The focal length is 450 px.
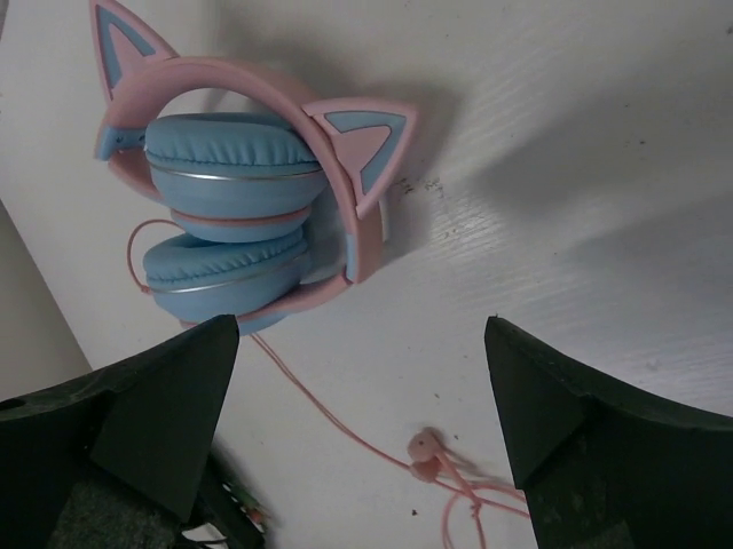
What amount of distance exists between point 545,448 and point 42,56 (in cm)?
47.9

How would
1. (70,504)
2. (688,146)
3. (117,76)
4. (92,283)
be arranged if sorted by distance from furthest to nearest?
(92,283) > (117,76) > (688,146) > (70,504)

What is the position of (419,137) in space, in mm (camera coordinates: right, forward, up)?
(19, 202, 60)

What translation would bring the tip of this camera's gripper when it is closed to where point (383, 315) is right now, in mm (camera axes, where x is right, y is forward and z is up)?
(9, 101, -5)

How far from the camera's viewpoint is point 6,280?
1.906ft

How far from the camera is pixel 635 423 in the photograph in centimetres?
6.5

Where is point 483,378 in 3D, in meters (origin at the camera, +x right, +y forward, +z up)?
(0.054, 0.225, -0.054)

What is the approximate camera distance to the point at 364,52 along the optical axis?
204 mm

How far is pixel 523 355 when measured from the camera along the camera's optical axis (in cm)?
11.0

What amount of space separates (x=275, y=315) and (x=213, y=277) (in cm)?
3.6

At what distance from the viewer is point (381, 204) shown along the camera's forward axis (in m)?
0.226

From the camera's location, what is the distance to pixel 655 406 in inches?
3.04

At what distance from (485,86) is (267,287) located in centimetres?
13.3

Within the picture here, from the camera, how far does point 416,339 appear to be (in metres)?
0.242

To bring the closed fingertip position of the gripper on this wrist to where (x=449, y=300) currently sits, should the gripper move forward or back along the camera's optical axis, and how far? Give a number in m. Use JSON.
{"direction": "forward", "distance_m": 0.073}

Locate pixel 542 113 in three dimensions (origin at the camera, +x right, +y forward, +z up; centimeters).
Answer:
(6.3, 17.0, 6.0)

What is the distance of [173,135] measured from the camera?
0.184 m

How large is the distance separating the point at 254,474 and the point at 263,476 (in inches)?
0.54

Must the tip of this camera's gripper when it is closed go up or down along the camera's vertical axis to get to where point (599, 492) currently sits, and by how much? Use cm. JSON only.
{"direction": "down", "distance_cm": 1.7}

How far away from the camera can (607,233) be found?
0.171 meters

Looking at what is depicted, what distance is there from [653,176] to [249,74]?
15.7 cm

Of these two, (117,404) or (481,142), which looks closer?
(117,404)

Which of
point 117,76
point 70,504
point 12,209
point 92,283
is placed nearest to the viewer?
point 70,504

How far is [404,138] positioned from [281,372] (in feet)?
0.690

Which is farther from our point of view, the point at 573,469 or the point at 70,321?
the point at 70,321

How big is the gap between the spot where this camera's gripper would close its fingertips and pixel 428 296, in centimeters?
8.5

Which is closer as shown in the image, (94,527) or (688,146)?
(94,527)
